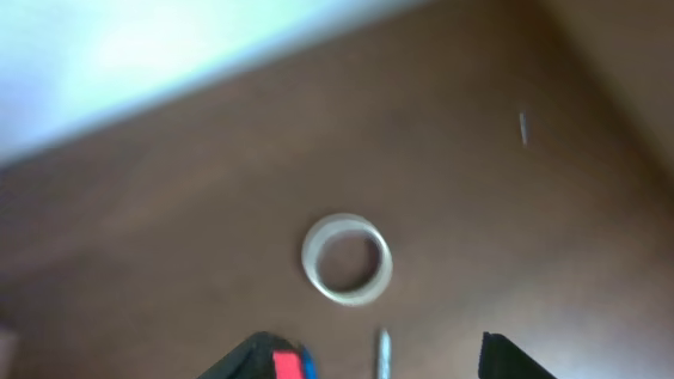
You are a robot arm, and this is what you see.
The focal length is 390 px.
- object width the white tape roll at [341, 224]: 11.1 centimeters
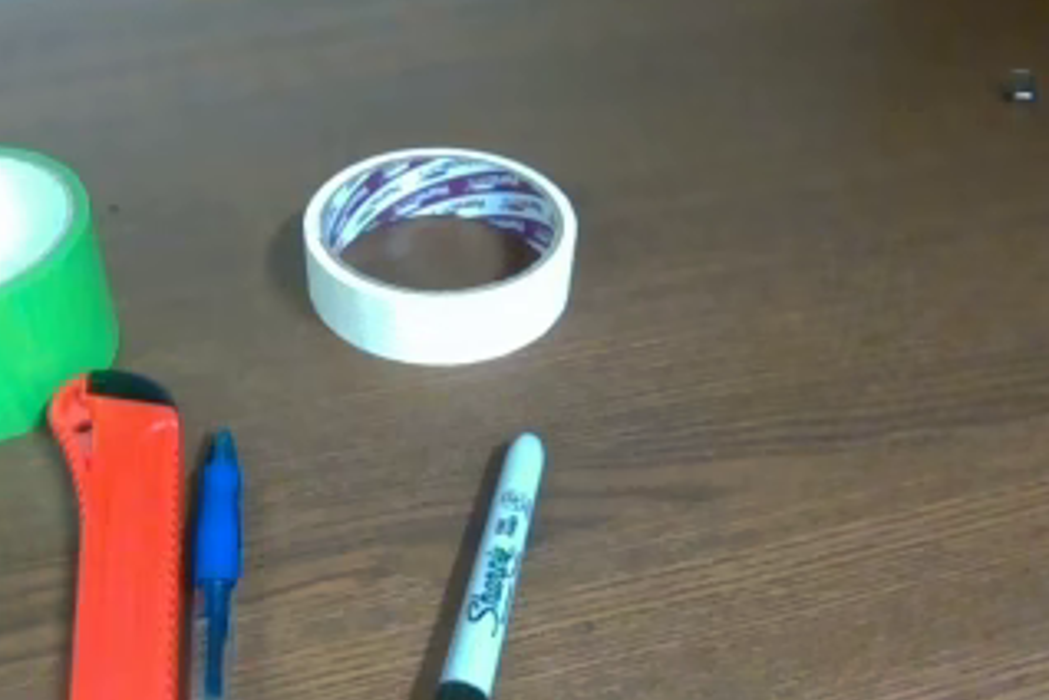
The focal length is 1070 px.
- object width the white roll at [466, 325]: 8.5 centimeters
